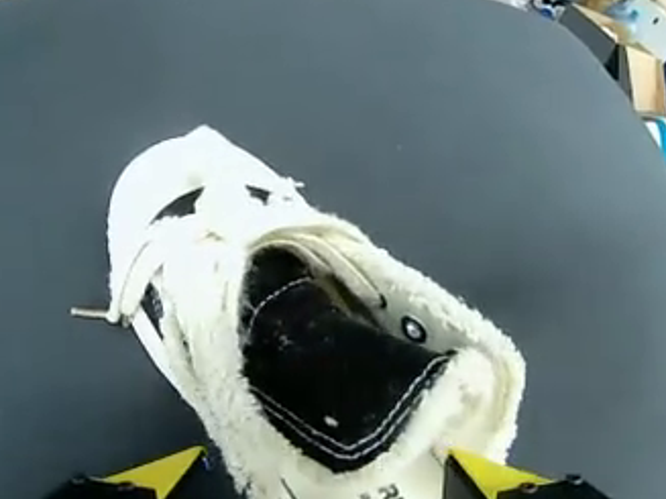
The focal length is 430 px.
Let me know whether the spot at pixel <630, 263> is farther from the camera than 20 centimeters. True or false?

true

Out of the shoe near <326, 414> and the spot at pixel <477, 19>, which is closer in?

the shoe near <326, 414>

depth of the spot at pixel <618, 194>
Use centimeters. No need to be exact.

35 centimeters

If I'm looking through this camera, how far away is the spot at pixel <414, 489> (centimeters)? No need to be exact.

14 centimeters

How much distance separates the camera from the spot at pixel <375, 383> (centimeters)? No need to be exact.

9 centimeters

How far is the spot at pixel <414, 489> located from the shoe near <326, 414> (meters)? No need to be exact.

0.08 meters

